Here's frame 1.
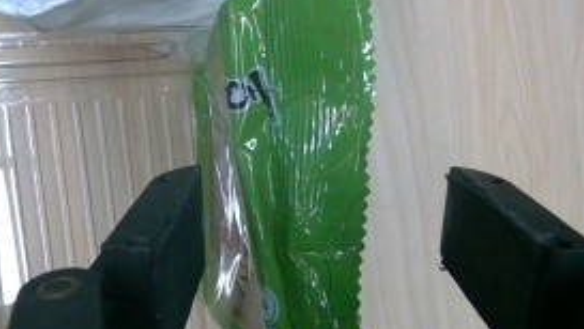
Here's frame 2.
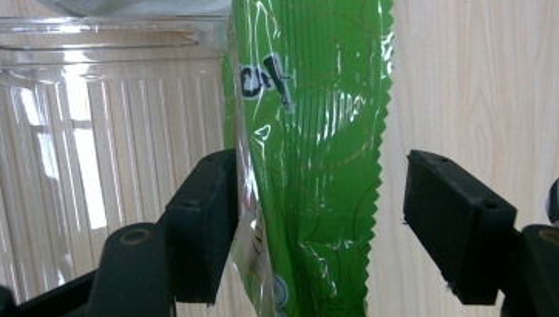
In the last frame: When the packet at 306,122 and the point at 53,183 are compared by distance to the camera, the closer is the packet at 306,122.
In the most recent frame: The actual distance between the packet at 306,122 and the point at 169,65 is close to 15.5 cm.
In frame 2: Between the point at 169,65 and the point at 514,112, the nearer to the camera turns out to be the point at 169,65.
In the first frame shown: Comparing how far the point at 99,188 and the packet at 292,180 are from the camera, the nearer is the packet at 292,180.
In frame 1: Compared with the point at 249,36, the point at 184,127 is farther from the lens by 13.4 cm.
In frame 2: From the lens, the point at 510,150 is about 24.6 cm away.
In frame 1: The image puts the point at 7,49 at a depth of 21.0 cm.
